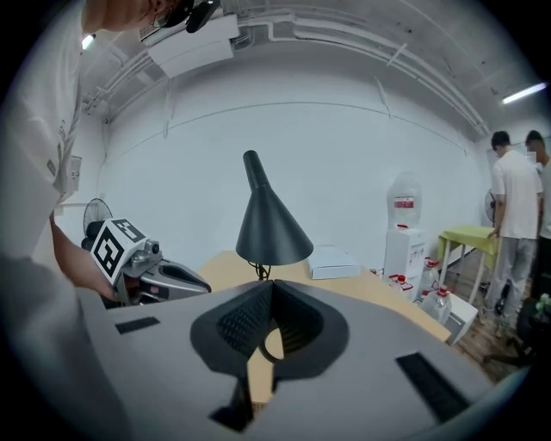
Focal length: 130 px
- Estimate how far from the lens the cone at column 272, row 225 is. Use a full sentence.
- The camera sees the cone at column 272, row 225 at a depth of 20.6 cm.
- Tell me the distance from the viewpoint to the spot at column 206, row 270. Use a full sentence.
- From the viewpoint of this photo, the spot at column 206, row 270 is 73.7 cm away.
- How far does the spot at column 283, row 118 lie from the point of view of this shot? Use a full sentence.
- The picture puts the spot at column 283, row 118 at a depth of 104.6 cm.
